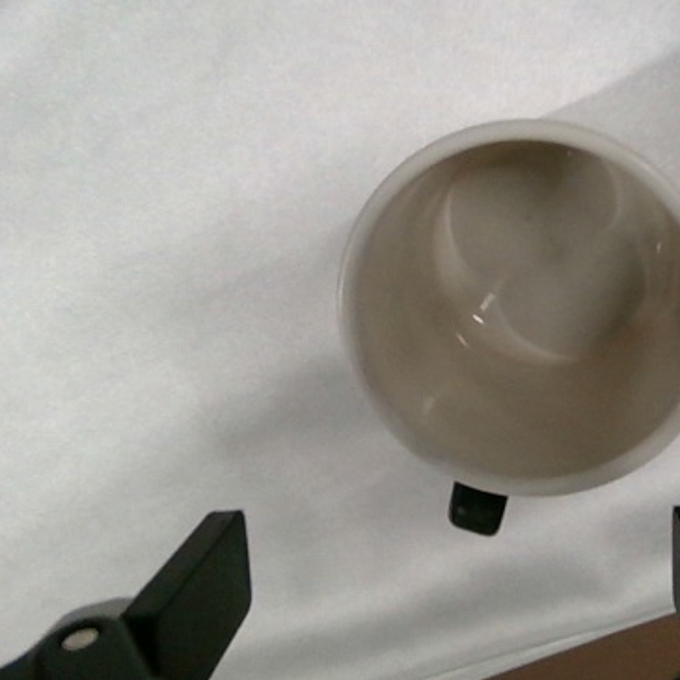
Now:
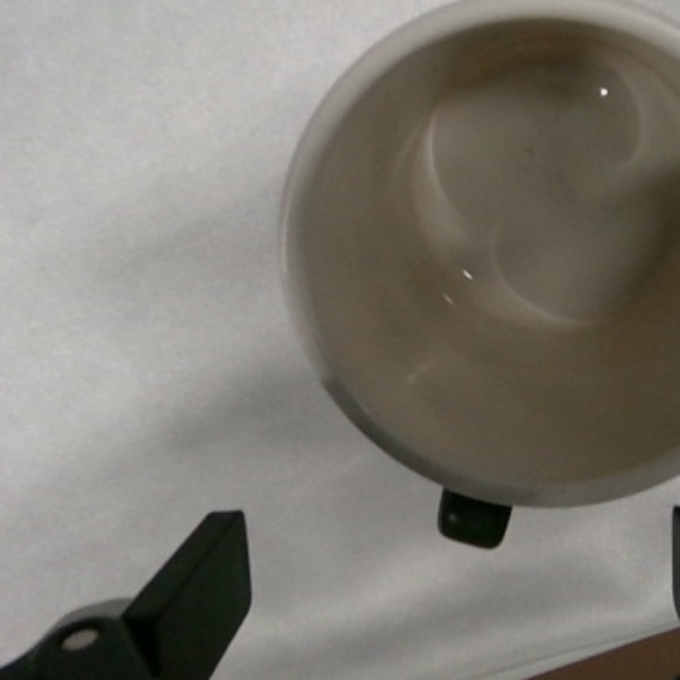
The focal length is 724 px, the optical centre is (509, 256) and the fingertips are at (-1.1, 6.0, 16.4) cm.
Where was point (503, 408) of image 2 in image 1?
[503, 422]
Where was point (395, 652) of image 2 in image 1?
[409, 639]
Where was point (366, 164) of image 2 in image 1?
[398, 231]
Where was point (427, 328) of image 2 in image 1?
[444, 362]
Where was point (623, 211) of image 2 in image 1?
[601, 268]
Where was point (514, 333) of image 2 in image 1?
[513, 365]
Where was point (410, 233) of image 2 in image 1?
[432, 285]
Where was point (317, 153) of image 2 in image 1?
[370, 227]
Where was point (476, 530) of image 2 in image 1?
[479, 520]
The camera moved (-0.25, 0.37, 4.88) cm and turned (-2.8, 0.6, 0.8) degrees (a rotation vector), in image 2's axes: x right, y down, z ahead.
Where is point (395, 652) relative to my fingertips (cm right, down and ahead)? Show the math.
In image 1: (409, 639)
Lens distortion: small
Without the rotation = (409, 639) rotated by (2.8, -0.6, -0.8) degrees = (409, 597)
Parallax in y = 597 − 652 = -55 px
Pixels from centre = 597 − 256 = 341 px
Depth = (focal length × move down − pixels from centre × move ahead) ÷ parallax = (724 × 0.37 − 341 × 4.88) ÷ (-55) = (267.88 − 1664.08) ÷ (-55) = -1396.2 ÷ (-55) = 25.4 cm
Right of the camera ≈ -4.0 cm
Down from the camera ≈ 14.1 cm
Offset = (right, down, depth) − fingertips = (-4.0, 14.1, 25.4) − (-1.1, 6.0, 16.4) = (-2.9, 8.1, 9.0) cm
Is that point where the fingertips would close? no
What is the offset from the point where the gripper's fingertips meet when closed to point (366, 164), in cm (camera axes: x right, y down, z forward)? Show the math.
In image 1: (398, 231)
Lens distortion: small
Without the rotation = (398, 231) rotated by (2.8, -0.6, -0.8) degrees = (389, 197)
Parallax in y = 197 − 164 = 33 px
Pixels from centre = 197 − 256 = -59 px
Depth = (focal length × move down − pixels from centre × move ahead) ÷ parallax = (724 × 0.37 − (-59) × 4.88) ÷ 33 = (267.88 − (-287.92)) ÷ 33 = 555.8 ÷ 33 = 16.8 cm
Right of the camera = (x − centre x) × depth ÷ focal length = (366 − 509) × 16.8 ÷ 724 = -3.3 cm
Down from the camera = (y − centre y) × depth ÷ focal length = (164 − 256) × 16.8 ÷ 724 = -2.1 cm
Offset = (right, down, depth) − fingertips = (-3.3, -2.1, 16.8) − (-1.1, 6.0, 16.4) = (-2.2, -8.1, 0.4) cm
Is that point where the fingertips would close? no
